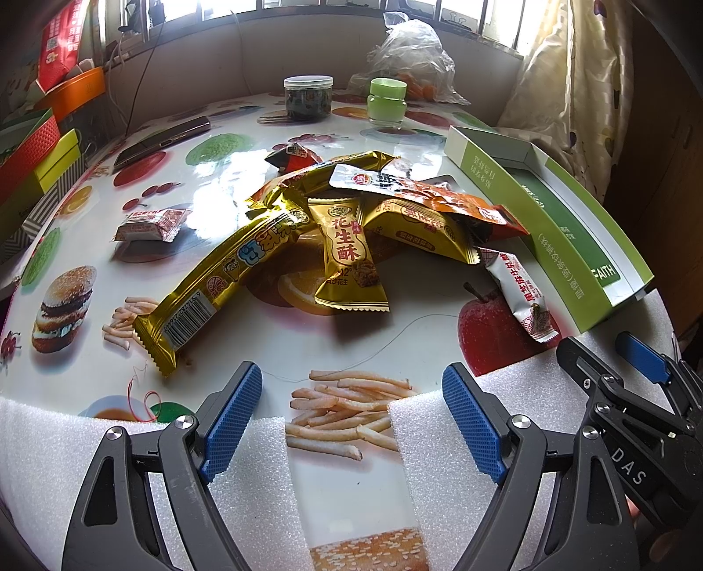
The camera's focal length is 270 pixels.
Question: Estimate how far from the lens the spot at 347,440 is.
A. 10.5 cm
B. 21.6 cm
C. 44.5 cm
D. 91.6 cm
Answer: A

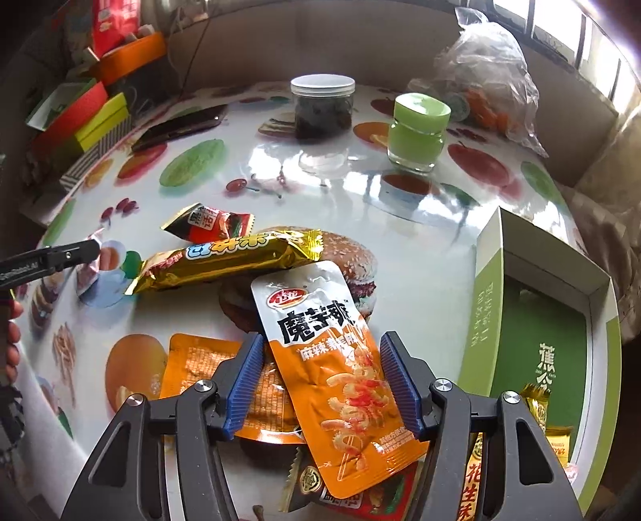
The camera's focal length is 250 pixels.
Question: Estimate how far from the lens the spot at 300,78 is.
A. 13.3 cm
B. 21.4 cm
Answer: B

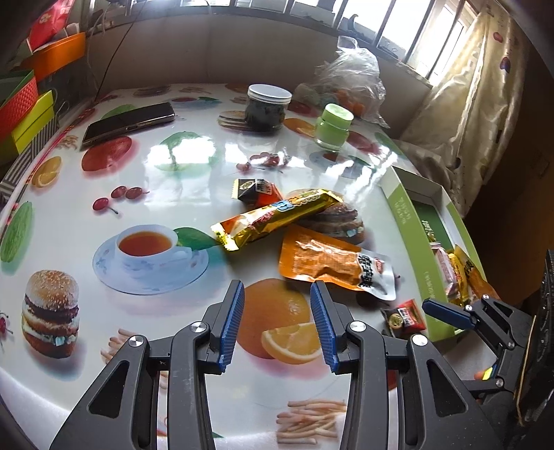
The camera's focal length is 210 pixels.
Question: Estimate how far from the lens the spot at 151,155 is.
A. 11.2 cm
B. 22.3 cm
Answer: B

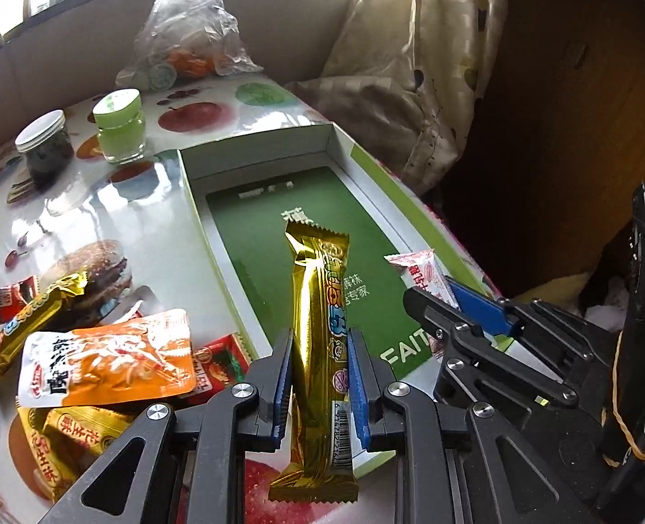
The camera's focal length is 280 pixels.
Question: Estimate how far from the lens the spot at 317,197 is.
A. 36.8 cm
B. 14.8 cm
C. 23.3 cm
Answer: C

